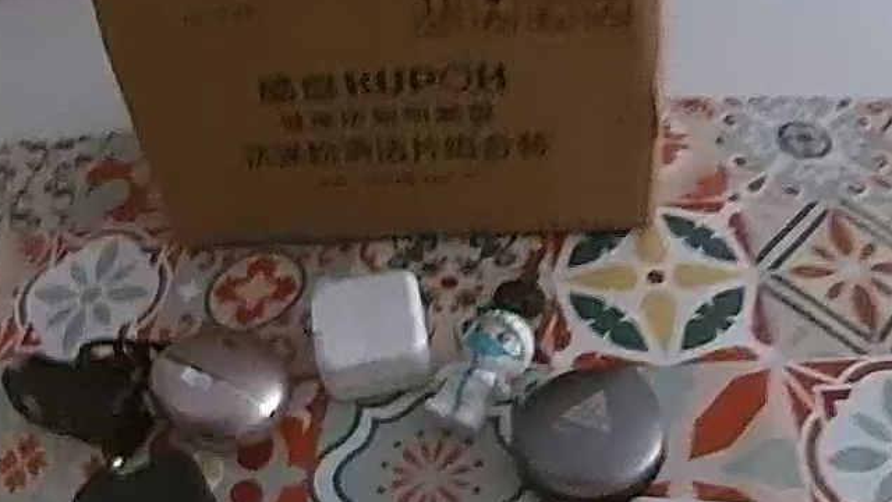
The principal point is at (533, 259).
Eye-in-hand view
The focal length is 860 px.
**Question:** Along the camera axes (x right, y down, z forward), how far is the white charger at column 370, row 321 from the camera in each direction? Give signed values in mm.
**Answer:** -69, 14, 328

